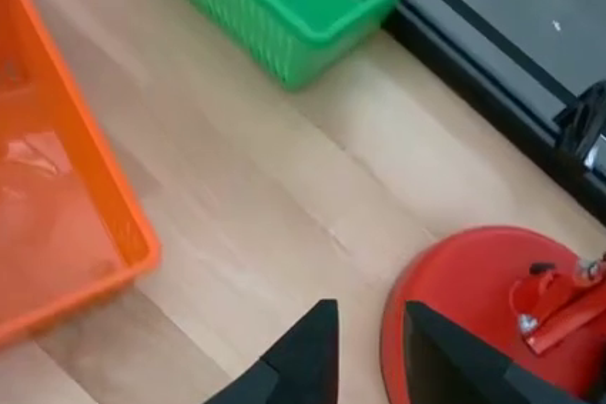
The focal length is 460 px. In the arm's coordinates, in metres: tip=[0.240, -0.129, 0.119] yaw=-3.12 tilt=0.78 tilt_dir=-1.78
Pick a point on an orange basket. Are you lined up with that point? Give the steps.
Orange basket: at (10, 233)
Going straight down, the gripper lands at: (288, 386)
Error right in the image: about -0.141 m
Error up in the image: about 0.067 m
Image right, in the arm's axes = (cos(yaw), sin(yaw)) = (cos(-3.12), sin(-3.12)) = (-1.000, -0.022)
Image up, in the arm's axes = (-sin(yaw), cos(yaw)) = (0.022, -1.000)
Move = error right * image right + error up * image up = -0.141 * (-1.000, -0.022) + 0.067 * (0.022, -1.000) = (0.142, -0.064) m
New position = tip + move = (0.240, -0.129) + (0.142, -0.064) = (0.382, -0.193) m
Length of the move = sqrt(0.142^2 + (-0.064)^2) = 0.156 m
Lined up (within 0.02 m)? 0.156 >= 0.02, so no
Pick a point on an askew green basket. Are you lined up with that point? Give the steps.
Askew green basket: at (295, 27)
Going straight down, the gripper lands at: (288, 386)
Error right in the image: about -0.012 m
Error up in the image: about 0.167 m
Image right, in the arm's axes = (cos(yaw), sin(yaw)) = (cos(-3.12), sin(-3.12)) = (-1.000, -0.022)
Image up, in the arm's axes = (-sin(yaw), cos(yaw)) = (0.022, -1.000)
Move = error right * image right + error up * image up = -0.012 * (-1.000, -0.022) + 0.167 * (0.022, -1.000) = (0.016, -0.167) m
New position = tip + move = (0.240, -0.129) + (0.016, -0.167) = (0.256, -0.296) m
Length of the move = sqrt(0.016^2 + (-0.167)^2) = 0.168 m
Lined up (within 0.02 m)? 0.168 >= 0.02, so no
